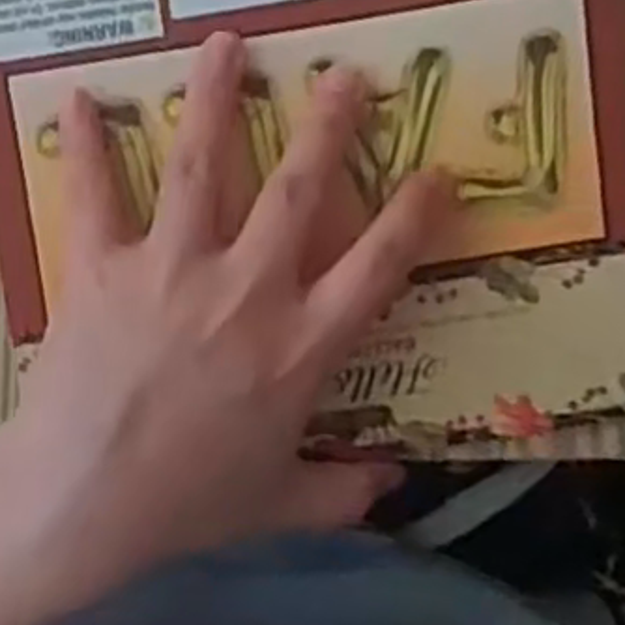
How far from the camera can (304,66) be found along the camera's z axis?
0.358 metres

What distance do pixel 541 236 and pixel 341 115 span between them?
7.1 centimetres

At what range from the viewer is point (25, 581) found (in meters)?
0.303

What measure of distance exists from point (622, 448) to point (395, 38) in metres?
0.144

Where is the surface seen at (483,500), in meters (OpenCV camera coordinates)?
(0.069, 0.077, 0.489)

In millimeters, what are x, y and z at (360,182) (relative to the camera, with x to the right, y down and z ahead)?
(14, -38, 361)

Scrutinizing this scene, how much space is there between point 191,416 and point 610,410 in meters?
0.139

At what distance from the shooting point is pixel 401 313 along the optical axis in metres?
0.363

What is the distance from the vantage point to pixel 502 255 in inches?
14.39

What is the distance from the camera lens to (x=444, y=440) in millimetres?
366

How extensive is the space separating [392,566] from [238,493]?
139mm

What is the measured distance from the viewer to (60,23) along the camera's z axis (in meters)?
0.352

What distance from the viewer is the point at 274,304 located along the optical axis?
12.83 inches

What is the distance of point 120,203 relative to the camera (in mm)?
346

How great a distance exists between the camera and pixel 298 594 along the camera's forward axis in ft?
1.390

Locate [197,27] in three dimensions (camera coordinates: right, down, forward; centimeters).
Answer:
(-3.4, -8.4, 35.6)

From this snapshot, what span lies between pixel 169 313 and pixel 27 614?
0.290 ft
